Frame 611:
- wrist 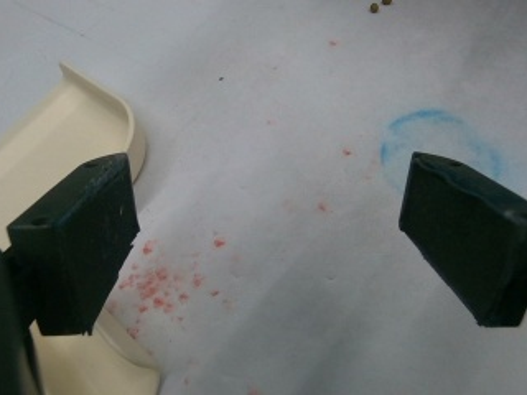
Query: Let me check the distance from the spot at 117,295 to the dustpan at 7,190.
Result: I'd say 9.6 cm.
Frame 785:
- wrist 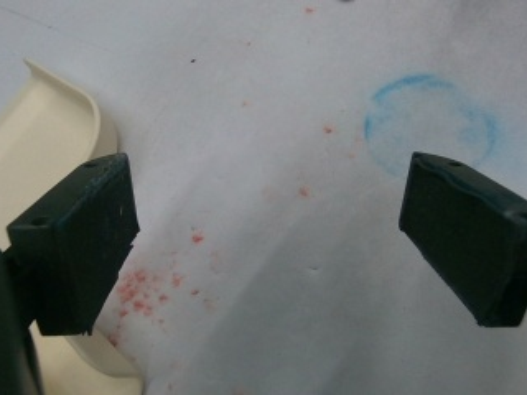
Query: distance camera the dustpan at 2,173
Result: I'd say 18.3 cm.
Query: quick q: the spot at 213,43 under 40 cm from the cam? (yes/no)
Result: Yes.
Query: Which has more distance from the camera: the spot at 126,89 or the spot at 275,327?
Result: Farther: the spot at 126,89
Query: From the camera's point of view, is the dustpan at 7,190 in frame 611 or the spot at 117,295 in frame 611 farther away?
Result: Probably the dustpan at 7,190 in frame 611.
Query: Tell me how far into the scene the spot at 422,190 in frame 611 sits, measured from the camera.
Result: Its depth is about 9.2 cm.
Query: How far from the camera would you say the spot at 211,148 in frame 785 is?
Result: The spot at 211,148 in frame 785 sits about 15.9 cm away.
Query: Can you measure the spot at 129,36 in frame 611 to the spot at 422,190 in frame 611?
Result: Best guess: 21.8 cm.
